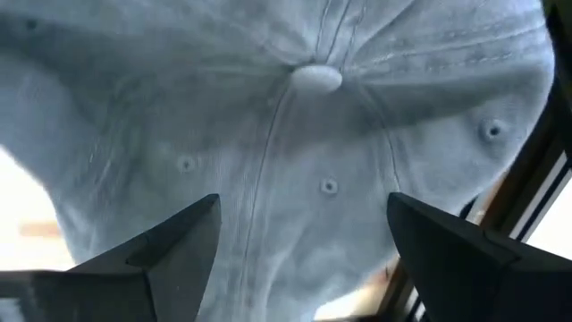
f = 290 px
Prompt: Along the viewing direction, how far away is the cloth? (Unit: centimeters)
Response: 11.9 cm

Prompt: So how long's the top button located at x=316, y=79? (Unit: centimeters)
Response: 1.9 cm

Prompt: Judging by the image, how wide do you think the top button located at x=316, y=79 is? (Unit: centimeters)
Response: 1.1 cm

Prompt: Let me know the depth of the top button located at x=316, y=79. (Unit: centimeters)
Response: 11.1 cm

